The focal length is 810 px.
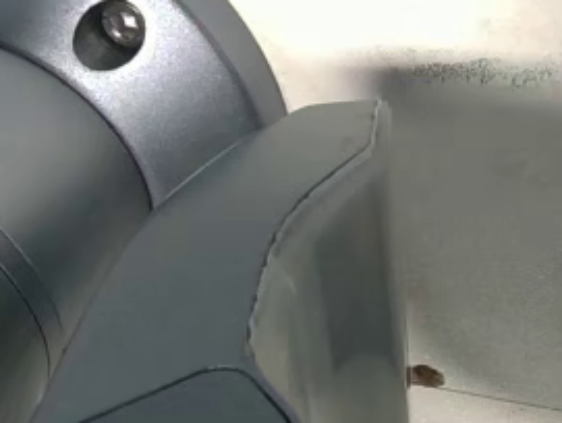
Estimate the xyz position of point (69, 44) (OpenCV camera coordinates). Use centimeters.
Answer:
(-3.7, -3.0, 15.0)

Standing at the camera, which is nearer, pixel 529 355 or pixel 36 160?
pixel 36 160

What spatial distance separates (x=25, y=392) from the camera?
137 mm

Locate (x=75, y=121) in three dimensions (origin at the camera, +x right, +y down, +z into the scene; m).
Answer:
(-0.036, -0.016, 0.150)

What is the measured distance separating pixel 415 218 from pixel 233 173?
77 millimetres

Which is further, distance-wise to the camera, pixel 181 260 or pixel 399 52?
pixel 399 52

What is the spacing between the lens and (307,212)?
95mm

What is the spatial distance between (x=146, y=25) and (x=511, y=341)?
10.7 cm

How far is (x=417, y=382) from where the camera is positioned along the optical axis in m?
0.206

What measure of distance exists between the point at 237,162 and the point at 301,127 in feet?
0.043

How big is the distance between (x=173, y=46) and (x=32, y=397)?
0.213 feet

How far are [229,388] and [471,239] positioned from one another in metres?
0.106

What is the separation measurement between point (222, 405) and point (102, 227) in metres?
0.084

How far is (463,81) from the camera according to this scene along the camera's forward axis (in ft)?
0.481

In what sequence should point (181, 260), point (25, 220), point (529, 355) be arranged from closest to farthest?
point (181, 260) → point (25, 220) → point (529, 355)

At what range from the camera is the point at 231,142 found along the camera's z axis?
15.9 centimetres

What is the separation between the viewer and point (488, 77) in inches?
5.67

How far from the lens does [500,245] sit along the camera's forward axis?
6.60 inches

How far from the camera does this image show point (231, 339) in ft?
0.262

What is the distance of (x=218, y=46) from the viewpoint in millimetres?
152

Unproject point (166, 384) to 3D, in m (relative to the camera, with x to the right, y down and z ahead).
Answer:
(-0.010, 0.016, 0.077)

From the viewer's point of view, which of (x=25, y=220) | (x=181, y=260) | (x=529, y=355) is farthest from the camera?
(x=529, y=355)
